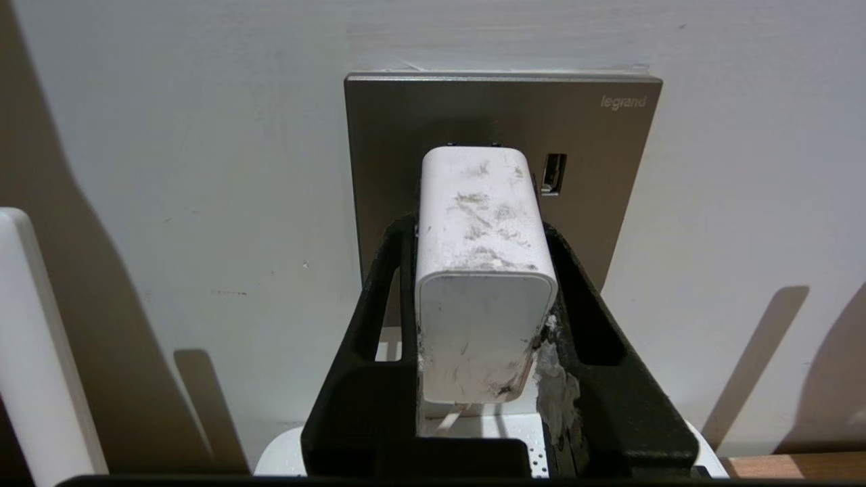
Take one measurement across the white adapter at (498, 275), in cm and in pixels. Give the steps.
Physical span ≈ 2.9 cm
Opposite edges: (416, 275), (555, 275)
Span in the image = 555 - 416 = 139 px
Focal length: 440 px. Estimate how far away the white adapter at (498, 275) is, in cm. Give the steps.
Depth = focal length · physical span / span in the image = 440 · 2.9 / 139 = 9.2 cm
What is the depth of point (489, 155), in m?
0.12
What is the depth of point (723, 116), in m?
0.13
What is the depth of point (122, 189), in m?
0.14
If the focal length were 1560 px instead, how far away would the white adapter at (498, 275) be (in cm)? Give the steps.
Depth = focal length · physical span / span in the image = 1560 · 2.9 / 139 = 32.5 cm
